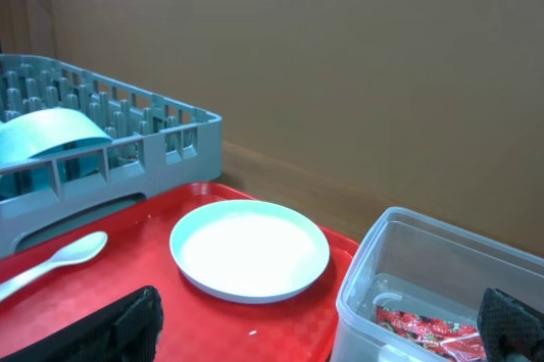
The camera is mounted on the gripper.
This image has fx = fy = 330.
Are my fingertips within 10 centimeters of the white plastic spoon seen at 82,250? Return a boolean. False
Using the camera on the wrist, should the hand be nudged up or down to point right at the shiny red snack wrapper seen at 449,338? Down
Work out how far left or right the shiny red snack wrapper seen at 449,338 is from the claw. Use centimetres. Right by 12.5 centimeters
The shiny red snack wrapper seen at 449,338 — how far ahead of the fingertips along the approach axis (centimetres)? Around 15.9 centimeters
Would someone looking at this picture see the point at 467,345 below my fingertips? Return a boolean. True
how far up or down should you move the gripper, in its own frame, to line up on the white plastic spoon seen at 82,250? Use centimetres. Down by 13.2 centimeters
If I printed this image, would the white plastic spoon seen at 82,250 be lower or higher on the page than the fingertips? Higher
